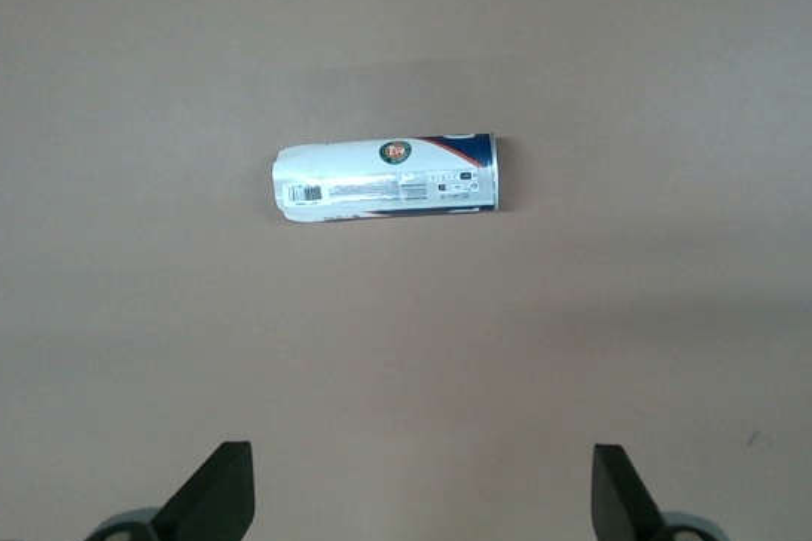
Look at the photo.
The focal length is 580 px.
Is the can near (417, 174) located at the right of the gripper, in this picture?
No.
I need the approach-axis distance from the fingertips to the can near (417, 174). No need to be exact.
37 cm.
